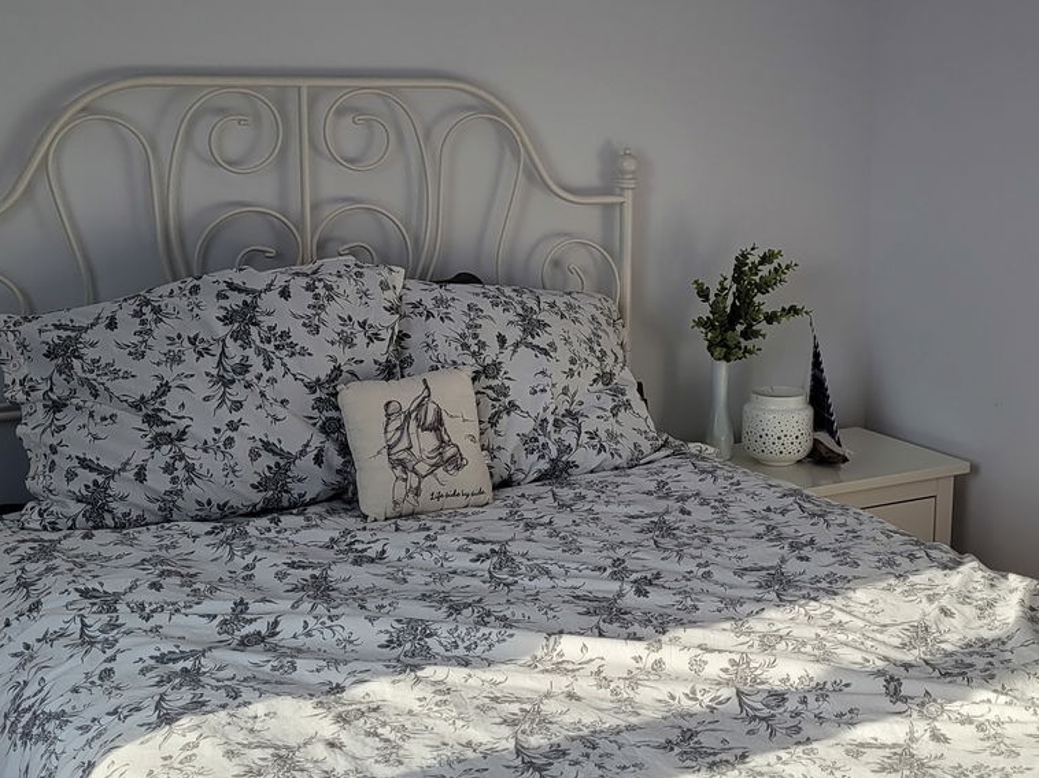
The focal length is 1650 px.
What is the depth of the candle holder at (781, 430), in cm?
348.7
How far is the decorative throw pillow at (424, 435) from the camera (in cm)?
276.6
